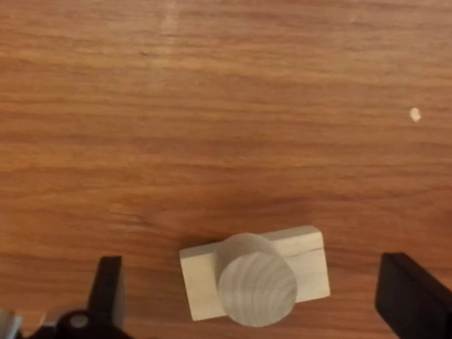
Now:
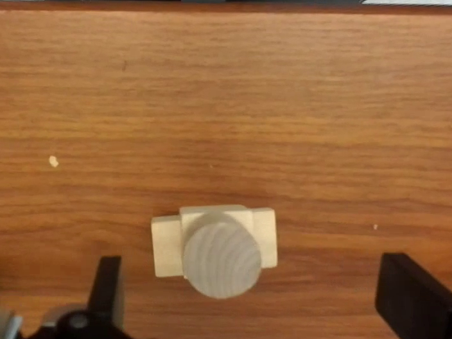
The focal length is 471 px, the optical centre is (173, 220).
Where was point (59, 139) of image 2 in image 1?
[427, 88]
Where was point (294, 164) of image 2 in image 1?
out of view
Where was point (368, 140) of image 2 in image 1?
out of view
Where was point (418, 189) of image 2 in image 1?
out of view
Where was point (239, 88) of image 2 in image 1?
out of view
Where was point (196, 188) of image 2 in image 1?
out of view
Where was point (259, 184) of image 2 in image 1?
out of view
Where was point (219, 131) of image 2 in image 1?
out of view
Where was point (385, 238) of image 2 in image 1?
out of view
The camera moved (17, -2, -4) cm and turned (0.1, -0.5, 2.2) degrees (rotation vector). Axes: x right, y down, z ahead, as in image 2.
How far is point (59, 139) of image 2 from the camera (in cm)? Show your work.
Match in image 1: (427, 88)
Lens distortion: small
Corrected for the turn = (427, 88) rotated by (-0.1, 0.5, -2.2) degrees = (427, 78)
Disparity in x = 427 − 59 = 368 px
Pixels from centre = 427 − 173 = 254 px
Depth = (focal length × move right − pixels from centre × move ahead) / disparity = (471 × 17 − 254 × (-4)) / 368 = (8007 − (-1016)) / 368 = 9023 / 368 = 24.5 cm
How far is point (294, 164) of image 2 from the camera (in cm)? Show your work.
Match in image 1: out of view, so can't triangulate
Estimated depth ≈ 24.5 cm
